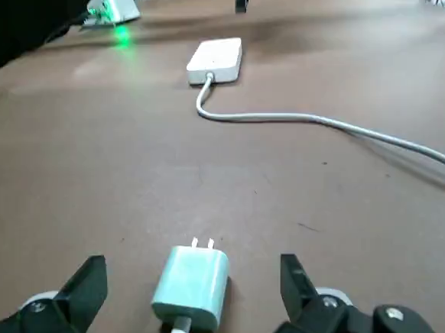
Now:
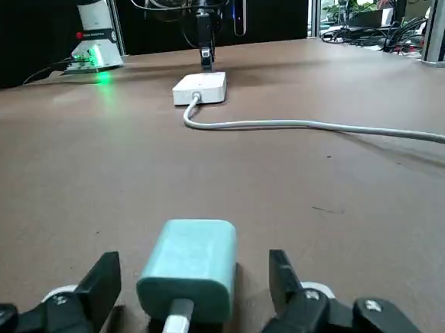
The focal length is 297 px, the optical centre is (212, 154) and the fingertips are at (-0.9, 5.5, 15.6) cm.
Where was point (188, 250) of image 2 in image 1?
[188, 280]
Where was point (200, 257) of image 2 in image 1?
[197, 287]
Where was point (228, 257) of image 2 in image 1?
[218, 287]
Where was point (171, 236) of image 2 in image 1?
[176, 265]
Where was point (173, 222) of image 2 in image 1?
[178, 250]
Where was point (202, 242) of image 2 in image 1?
[199, 273]
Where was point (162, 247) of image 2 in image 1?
[168, 275]
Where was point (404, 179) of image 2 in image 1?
[390, 196]
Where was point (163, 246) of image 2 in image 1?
[169, 274]
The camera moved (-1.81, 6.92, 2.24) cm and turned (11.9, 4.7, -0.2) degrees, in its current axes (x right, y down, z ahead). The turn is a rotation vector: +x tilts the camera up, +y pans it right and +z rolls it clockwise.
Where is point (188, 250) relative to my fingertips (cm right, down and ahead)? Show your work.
In image 1: (188, 280)
Lens distortion: small
Corrected for the turn = (188, 280) rotated by (-11.9, -4.7, 0.2) degrees = (158, 363)
Shift in y = 363 - 250 = 113 px
Pixels from centre = 363 - 154 = 209 px
Depth = (focal length × move down - pixels from centre × move ahead) / shift = (297 × 6.92 - 209 × 2.24) / 113 = (2055.24 - 468.16) / 113 = 1587.08 / 113 = 14.0 cm
Right of the camera = (x - centre x) × depth / focal length = (188 - 212) × 14.0 / 297 = -1.1 cm
Down from the camera = (y - centre y) × depth / focal length = (250 - 154) × 14.0 / 297 = 4.5 cm
Offset = (right, down, depth) - fingertips = (-1.1, 4.5, 14.0) - (-0.9, 5.5, 15.6) = (-0.2, -1.0, -1.6) cm
Would closing now pinch that exact spot? maybe
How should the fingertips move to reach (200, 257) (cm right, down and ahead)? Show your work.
In image 1: (197, 287)
Lens distortion: small
Corrected for the turn = (197, 287) rotated by (-11.9, -4.7, 0.2) degrees = (168, 371)
Shift in y = 371 - 257 = 114 px
Pixels from centre = 371 - 154 = 217 px
Depth = (focal length × move down - pixels from centre × move ahead) / shift = (297 × 6.92 - 217 × 2.24) / 114 = (2055.24 - 486.08) / 114 = 1569.16 / 114 = 13.8 cm
Right of the camera = (x - centre x) × depth / focal length = (200 - 212) × 13.8 / 297 = -0.6 cm
Down from the camera = (y - centre y) × depth / focal length = (257 - 154) × 13.8 / 297 = 4.8 cm
Offset = (right, down, depth) - fingertips = (-0.6, 4.8, 13.8) - (-0.9, 5.5, 15.6) = (0.3, -0.7, -1.8) cm
Would closing now pinch that exact spot? yes
